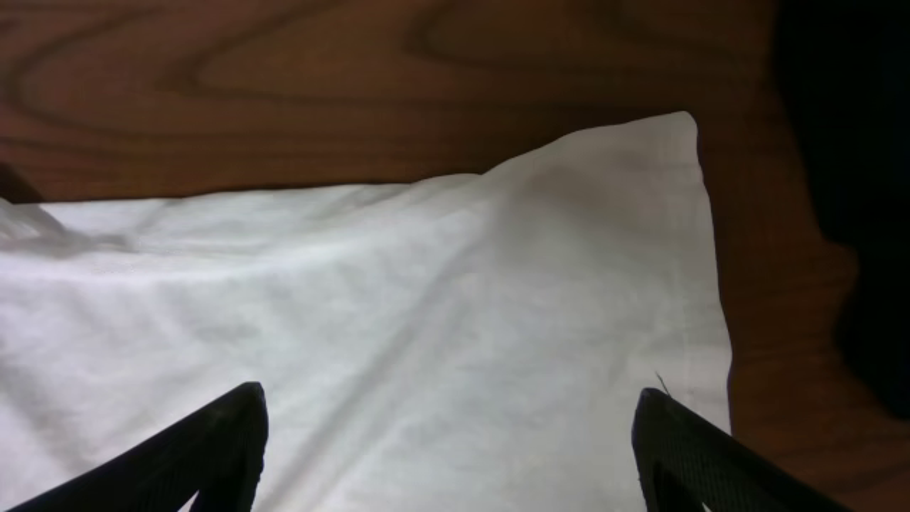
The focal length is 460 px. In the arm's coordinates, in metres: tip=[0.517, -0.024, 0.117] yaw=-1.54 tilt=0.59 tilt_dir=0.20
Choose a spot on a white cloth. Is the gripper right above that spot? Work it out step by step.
White cloth: at (452, 313)
Going straight down, the gripper lands at: (481, 368)
Offset right in the picture ≈ -0.014 m
Offset up in the picture ≈ 0.025 m
Picture right, in the arm's axes = (cos(yaw), sin(yaw)) = (cos(-1.54), sin(-1.54)) = (0.031, -1.000)
Picture up, in the arm's axes = (-sin(yaw), cos(yaw)) = (1.000, 0.031)
Move = offset right * picture right + offset up * picture up = -0.014 * (0.031, -1.000) + 0.025 * (1.000, 0.031) = (0.025, 0.015) m
Target = tip + move = (0.517, -0.024) + (0.025, 0.015) = (0.542, -0.009) m
Length of the move = sqrt(0.025^2 + 0.015^2) = 0.029 m
Lined up (within 0.02 m)? 0.029 >= 0.02, so no
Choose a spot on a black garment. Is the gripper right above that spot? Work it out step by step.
Black garment: at (842, 51)
Going straight down, the gripper lands at: (481, 368)
Offset right in the picture ≈ 0.155 m
Offset up in the picture ≈ 0.137 m
Picture right, in the arm's axes = (cos(yaw), sin(yaw)) = (cos(-1.54), sin(-1.54)) = (0.031, -1.000)
Picture up, in the arm's axes = (-sin(yaw), cos(yaw)) = (1.000, 0.031)
Move = offset right * picture right + offset up * picture up = 0.155 * (0.031, -1.000) + 0.137 * (1.000, 0.031) = (0.142, -0.151) m
Target = tip + move = (0.517, -0.024) + (0.142, -0.151) = (0.659, -0.175) m
Length of the move = sqrt(0.142^2 + (-0.151)^2) = 0.207 m
Lined up (within 0.02 m)? 0.207 >= 0.02, so no
